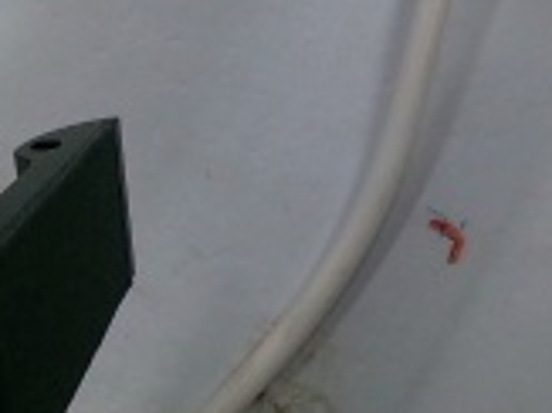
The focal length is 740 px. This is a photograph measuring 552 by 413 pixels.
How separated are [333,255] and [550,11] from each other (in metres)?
0.075

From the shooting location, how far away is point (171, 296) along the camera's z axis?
17.8 cm

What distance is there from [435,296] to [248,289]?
0.044 meters

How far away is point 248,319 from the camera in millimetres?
176

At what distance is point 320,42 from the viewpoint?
0.169m

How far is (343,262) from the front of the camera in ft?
0.557

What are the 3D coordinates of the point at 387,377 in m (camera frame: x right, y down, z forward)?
(0.027, 0.040, 0.174)

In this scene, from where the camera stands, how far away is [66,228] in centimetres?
9.1

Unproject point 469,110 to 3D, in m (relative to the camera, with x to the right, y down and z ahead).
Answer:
(0.045, -0.022, 0.166)

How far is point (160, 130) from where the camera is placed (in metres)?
0.174

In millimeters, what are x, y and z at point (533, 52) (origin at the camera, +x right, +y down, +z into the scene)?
(60, -36, 164)

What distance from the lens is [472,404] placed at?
172 millimetres

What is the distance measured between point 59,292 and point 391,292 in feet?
0.325

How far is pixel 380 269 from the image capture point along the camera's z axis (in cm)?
17.2

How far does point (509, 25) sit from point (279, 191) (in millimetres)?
66

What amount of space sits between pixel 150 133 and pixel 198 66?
0.019 metres

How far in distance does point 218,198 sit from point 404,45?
5.6 cm

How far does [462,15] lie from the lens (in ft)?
0.540
